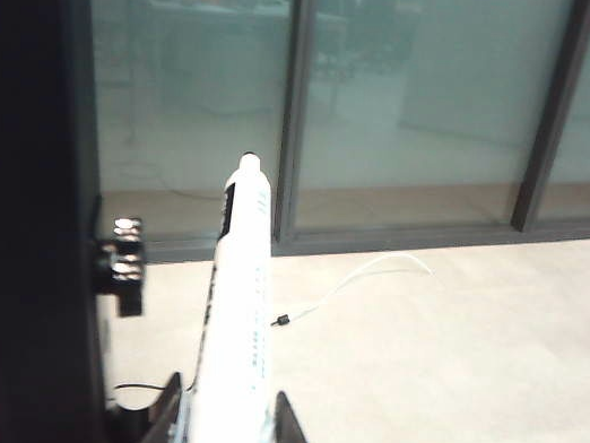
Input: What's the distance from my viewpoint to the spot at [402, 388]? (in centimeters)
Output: about 139.5 cm
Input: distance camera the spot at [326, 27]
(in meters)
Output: about 1.614 m
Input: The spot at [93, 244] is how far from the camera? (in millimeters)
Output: about 101 mm
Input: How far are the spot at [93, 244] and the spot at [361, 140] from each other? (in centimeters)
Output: about 179.1 cm
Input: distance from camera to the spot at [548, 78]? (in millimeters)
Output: about 1931 mm
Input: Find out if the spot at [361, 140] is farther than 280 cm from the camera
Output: no
